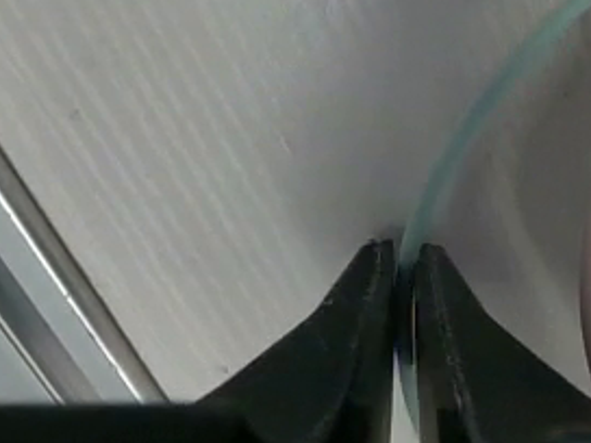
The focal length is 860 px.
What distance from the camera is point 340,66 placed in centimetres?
13.4

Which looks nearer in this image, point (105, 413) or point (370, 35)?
point (105, 413)

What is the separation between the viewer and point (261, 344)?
0.168 m

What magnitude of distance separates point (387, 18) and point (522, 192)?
3.6cm

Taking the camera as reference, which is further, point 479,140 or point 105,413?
point 479,140

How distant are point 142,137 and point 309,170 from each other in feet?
0.096

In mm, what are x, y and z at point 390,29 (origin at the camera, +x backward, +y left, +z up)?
(-128, -14, 29)

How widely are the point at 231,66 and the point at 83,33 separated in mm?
25

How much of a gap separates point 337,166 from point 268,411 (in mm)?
70

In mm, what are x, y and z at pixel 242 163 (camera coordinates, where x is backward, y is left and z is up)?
(-147, 9, 10)

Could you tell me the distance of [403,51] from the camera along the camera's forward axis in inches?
5.10

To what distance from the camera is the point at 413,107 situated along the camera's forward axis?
0.440 feet

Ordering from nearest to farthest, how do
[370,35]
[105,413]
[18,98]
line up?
[105,413]
[370,35]
[18,98]

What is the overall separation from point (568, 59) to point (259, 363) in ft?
0.218

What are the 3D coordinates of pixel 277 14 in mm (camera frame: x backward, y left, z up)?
(-132, 3, 32)

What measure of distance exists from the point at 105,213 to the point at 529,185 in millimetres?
76

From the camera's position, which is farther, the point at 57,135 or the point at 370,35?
the point at 57,135

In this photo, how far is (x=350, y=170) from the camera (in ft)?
0.469

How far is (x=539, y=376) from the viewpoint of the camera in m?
0.086

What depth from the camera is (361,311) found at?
10.9 centimetres

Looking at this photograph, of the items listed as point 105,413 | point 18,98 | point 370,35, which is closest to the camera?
point 105,413

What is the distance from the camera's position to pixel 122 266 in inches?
6.52

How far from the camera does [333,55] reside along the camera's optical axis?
133mm
